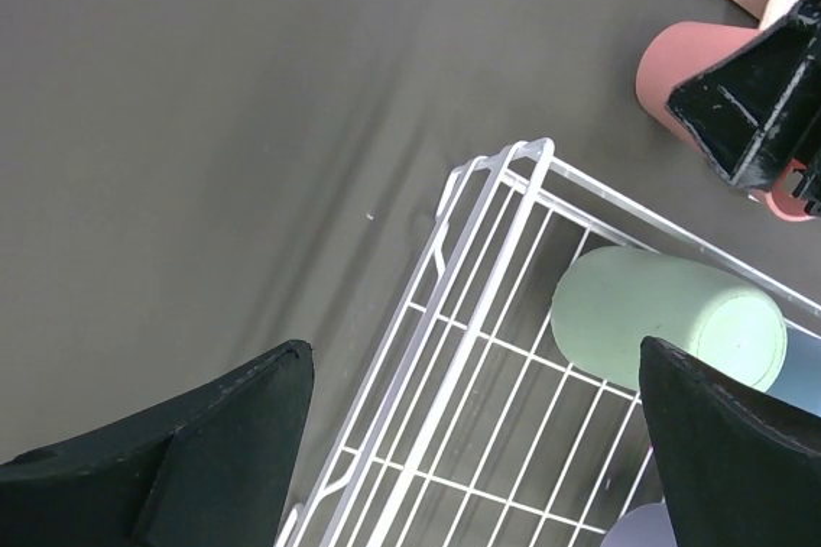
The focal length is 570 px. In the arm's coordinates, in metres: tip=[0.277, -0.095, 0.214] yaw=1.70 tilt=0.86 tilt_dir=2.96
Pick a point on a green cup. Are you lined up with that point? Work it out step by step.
Green cup: pixel (622, 294)
Where the gripper would land if lowered straight down: (366, 291)
Error right in the image ≈ 0.106 m
Error up in the image ≈ 0.004 m
Image right, in the arm's axes = (cos(yaw), sin(yaw)) = (cos(1.70), sin(1.70)) = (-0.129, 0.992)
Image up, in the arm's axes = (-sin(yaw), cos(yaw)) = (-0.992, -0.129)
Move = error right × image right + error up × image up = 0.106 × (-0.129, 0.992) + 0.004 × (-0.992, -0.129) = (-0.018, 0.105) m
Target = tip + move = (0.277, -0.095) + (-0.018, 0.105) = (0.259, 0.010) m
Distance to move = √((-0.018)² + 0.105²) = 0.107 m
Lined up (within 0.02 m)? 0.107 ≥ 0.02, so no
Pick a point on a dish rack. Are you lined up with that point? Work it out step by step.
Dish rack: pixel (483, 466)
Where the gripper would land if lowered straight down: (366, 291)
Error right in the image ≈ 0.075 m
Error up in the image ≈ -0.118 m
Image right, in the arm's axes = (cos(yaw), sin(yaw)) = (cos(1.70), sin(1.70)) = (-0.129, 0.992)
Image up, in the arm's axes = (-sin(yaw), cos(yaw)) = (-0.992, -0.129)
Move = error right × image right + error up × image up = 0.075 × (-0.129, 0.992) + (-0.118) × (-0.992, -0.129) = (0.107, 0.090) m
Target = tip + move = (0.277, -0.095) + (0.107, 0.090) = (0.384, -0.005) m
Distance to move = √(0.107² + 0.090²) = 0.140 m
Lined up (within 0.02 m)? 0.140 ≥ 0.02, so no
